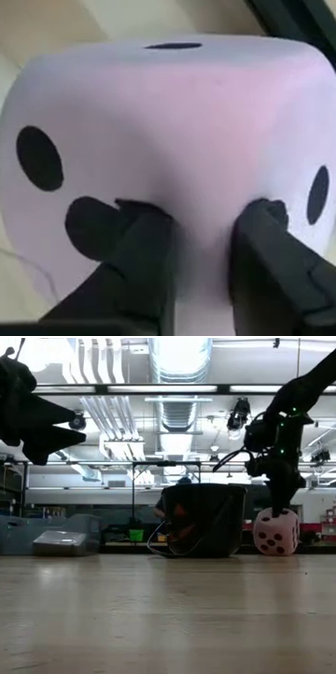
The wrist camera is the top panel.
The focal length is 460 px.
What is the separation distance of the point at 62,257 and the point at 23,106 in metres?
0.042

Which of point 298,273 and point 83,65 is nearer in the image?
point 298,273

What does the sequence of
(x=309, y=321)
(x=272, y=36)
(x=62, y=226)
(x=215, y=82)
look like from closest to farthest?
1. (x=309, y=321)
2. (x=215, y=82)
3. (x=62, y=226)
4. (x=272, y=36)

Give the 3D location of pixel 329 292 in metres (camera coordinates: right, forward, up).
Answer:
(0.022, 0.065, -0.017)

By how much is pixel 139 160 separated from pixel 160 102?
0.013 meters

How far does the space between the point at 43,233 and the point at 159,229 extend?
50 millimetres

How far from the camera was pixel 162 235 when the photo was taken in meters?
0.087

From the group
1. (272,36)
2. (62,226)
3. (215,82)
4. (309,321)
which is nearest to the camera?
(309,321)

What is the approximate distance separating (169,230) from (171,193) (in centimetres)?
1.1

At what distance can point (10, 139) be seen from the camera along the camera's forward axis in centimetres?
12.5

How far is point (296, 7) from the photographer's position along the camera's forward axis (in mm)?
159

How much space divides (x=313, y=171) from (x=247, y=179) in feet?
0.107

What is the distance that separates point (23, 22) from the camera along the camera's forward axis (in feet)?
0.591

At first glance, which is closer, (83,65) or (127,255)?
(127,255)

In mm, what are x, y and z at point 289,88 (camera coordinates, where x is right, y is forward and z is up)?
(27, 105, 18)

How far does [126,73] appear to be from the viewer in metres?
0.102

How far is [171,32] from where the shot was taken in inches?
7.17

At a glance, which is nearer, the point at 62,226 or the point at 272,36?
the point at 62,226

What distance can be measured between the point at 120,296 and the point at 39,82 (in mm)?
68

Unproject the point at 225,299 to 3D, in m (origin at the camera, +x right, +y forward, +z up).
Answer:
(0.012, 0.102, -0.028)

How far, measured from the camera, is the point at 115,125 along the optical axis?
0.102 m

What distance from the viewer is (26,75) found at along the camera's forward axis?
11.9 centimetres

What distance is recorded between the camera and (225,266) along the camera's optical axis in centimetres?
9.9
